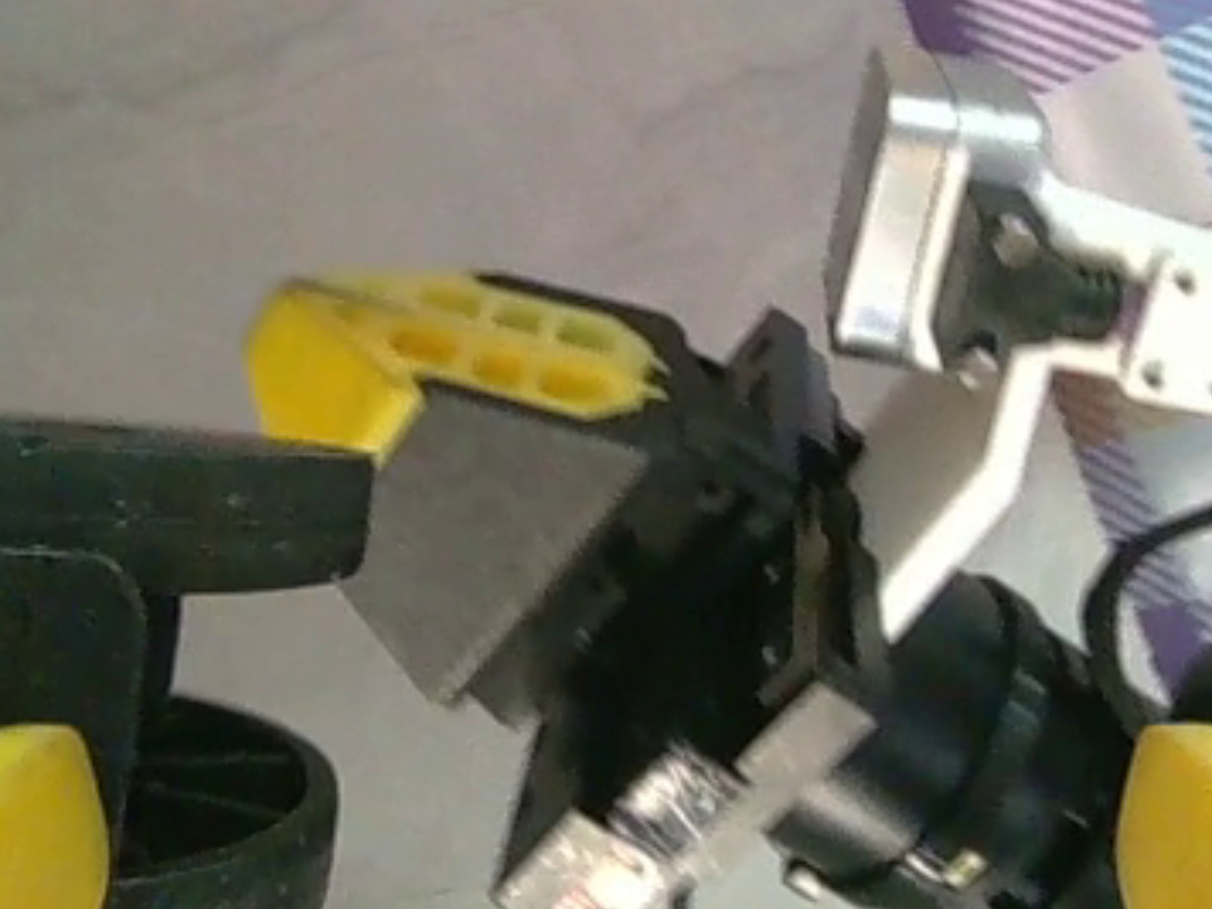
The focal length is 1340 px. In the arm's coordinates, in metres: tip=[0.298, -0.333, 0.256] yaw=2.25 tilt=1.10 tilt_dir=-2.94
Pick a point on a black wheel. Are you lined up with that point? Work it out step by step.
Black wheel: at (212, 893)
Where the gripper would land if lowered straight down: (333, 833)
Offset right in the picture ≈ -0.012 m
Offset up in the picture ≈ -0.005 m
Picture right, in the arm's axes = (cos(yaw), sin(yaw)) = (cos(2.25), sin(2.25)) = (-0.628, 0.778)
Picture up, in the arm's axes = (-sin(yaw), cos(yaw)) = (-0.778, -0.628)
Move = offset right × picture right + offset up × picture up = -0.012 × (-0.628, 0.778) + (-0.005) × (-0.778, -0.628) = (0.011, -0.006) m
Target = tip + move = (0.298, -0.333) + (0.011, -0.006) = (0.309, -0.339) m
Distance to move = √(0.011² + (-0.006)²) = 0.013 m
Lined up (within 0.02 m)? 0.013 < 0.02, so yes
